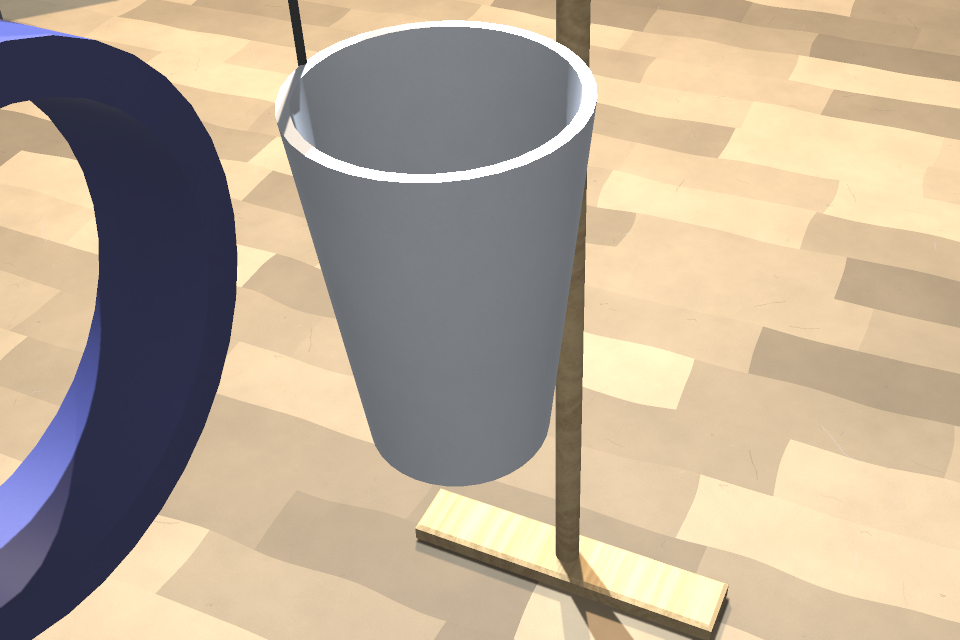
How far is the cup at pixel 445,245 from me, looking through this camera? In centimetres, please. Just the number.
22.6
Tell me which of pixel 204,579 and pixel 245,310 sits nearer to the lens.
pixel 204,579
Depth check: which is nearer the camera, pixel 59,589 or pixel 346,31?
pixel 59,589
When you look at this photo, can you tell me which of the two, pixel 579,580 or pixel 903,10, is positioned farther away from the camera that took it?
pixel 903,10
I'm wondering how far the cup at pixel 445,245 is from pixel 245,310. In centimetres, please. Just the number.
56.4
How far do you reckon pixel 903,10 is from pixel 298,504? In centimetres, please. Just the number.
75.0
